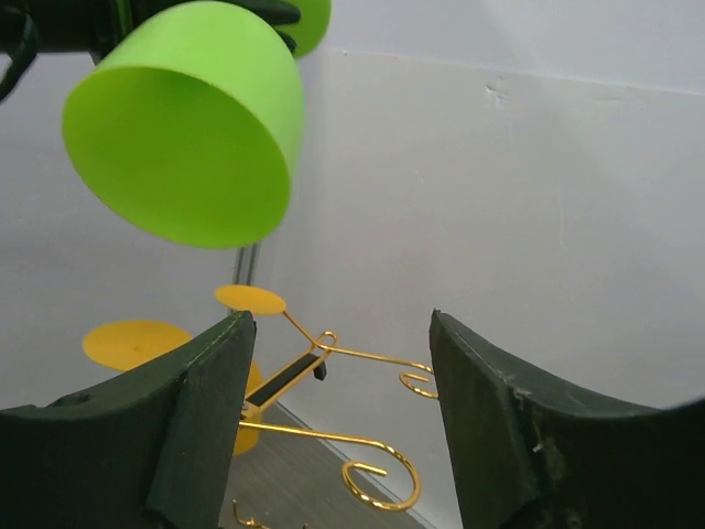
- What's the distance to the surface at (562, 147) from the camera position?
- About 0.469 m.
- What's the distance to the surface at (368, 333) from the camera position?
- About 0.654 m.
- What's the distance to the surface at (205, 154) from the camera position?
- About 0.172 m.
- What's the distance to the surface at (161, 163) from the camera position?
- About 0.175 m.
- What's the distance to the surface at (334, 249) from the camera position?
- About 0.684 m.
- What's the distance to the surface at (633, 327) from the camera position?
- About 0.438 m.
